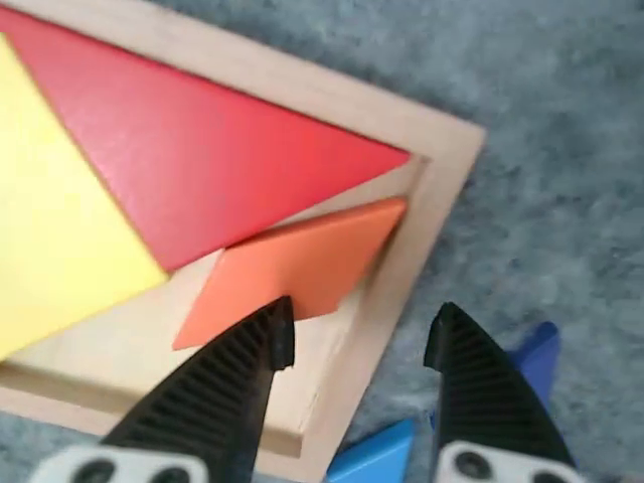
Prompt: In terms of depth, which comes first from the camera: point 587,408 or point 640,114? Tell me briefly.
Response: Going with point 640,114.

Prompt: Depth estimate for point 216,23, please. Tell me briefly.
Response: Maybe 10.9 cm.

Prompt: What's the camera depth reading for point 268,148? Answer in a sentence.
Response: The camera is 10.9 cm from point 268,148.

